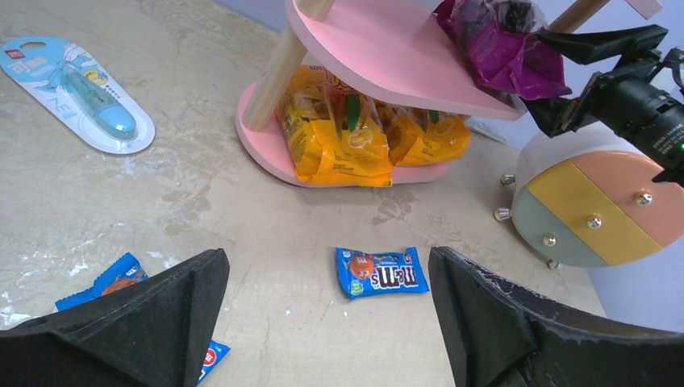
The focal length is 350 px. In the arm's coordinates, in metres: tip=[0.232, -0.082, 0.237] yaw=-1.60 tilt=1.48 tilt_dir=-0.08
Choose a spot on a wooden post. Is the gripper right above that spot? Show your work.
Wooden post: at (288, 54)
Where the gripper would land: (210, 356)
Offset right in the picture ≈ -0.016 m, ignoring height (the point only appears right of the landing spot because of the viewpoint)
Offset up in the picture ≈ 0.246 m
Picture right, in the arm's axes = (cos(yaw), sin(yaw)) = (cos(-1.60), sin(-1.60)) = (-0.029, -1.000)
Picture up, in the arm's axes = (-sin(yaw), cos(yaw)) = (1.000, -0.029)
Move = offset right × picture right + offset up × picture up = -0.016 × (-0.029, -1.000) + 0.246 × (1.000, -0.029) = (0.246, 0.009) m
New position = tip + move = (0.232, -0.082) + (0.246, 0.009) = (0.478, -0.073) m
Distance to move = √(0.246² + 0.009²) = 0.246 m
Lined up (within 0.02 m)? 0.246 ≥ 0.02, so no
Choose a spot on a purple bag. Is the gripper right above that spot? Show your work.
Purple bag: at (490, 27)
Where the gripper would land: (210, 356)
Offset right in the picture ≈ 0.191 m
Offset up in the picture ≈ 0.336 m
Picture right, in the arm's axes = (cos(yaw), sin(yaw)) = (cos(-1.60), sin(-1.60)) = (-0.029, -1.000)
Picture up, in the arm's axes = (-sin(yaw), cos(yaw)) = (1.000, -0.029)
Move = offset right × picture right + offset up × picture up = 0.191 × (-0.029, -1.000) + 0.336 × (1.000, -0.029) = (0.330, -0.201) m
New position = tip + move = (0.232, -0.082) + (0.330, -0.201) = (0.562, -0.283) m
Distance to move = √(0.330² + (-0.201)²) = 0.386 m
Lined up (within 0.02 m)? 0.386 ≥ 0.02, so no
